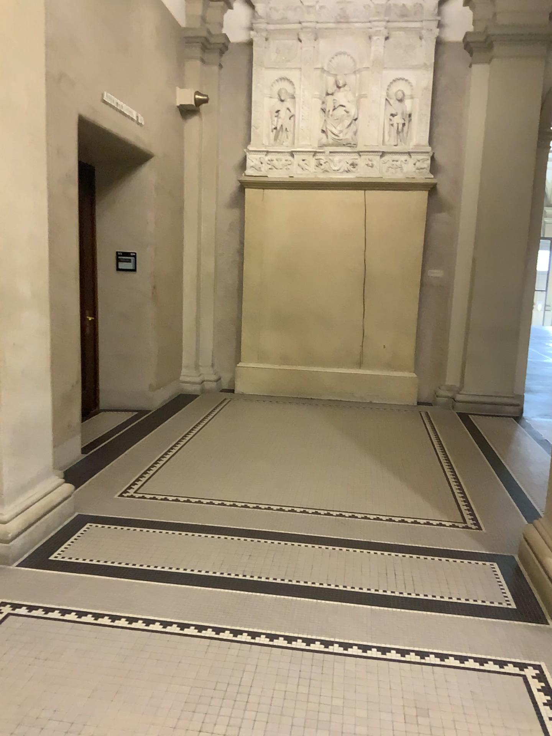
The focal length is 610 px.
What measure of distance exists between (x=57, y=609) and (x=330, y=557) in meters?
1.44

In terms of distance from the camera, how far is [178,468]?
4.78 metres

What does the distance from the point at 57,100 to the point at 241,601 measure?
10.3 feet

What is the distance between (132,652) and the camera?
8.28ft

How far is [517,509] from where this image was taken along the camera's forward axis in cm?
420

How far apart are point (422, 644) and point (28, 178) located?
297 centimetres

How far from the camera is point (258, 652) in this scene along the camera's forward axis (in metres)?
2.53

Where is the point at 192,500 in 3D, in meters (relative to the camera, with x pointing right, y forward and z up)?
(-0.56, 4.19, -0.96)

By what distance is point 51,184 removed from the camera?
13.8 feet

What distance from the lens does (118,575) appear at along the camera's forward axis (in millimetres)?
3133

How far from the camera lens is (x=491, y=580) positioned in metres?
3.21

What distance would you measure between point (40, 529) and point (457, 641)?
231cm

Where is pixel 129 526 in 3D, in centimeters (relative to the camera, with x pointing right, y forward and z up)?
(-88, 373, -101)

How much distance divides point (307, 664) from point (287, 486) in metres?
2.11

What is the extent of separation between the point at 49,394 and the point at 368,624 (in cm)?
241

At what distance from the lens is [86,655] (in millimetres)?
2492

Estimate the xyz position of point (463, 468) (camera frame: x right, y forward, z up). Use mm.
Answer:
(1522, 4961, -880)

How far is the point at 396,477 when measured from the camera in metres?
4.76
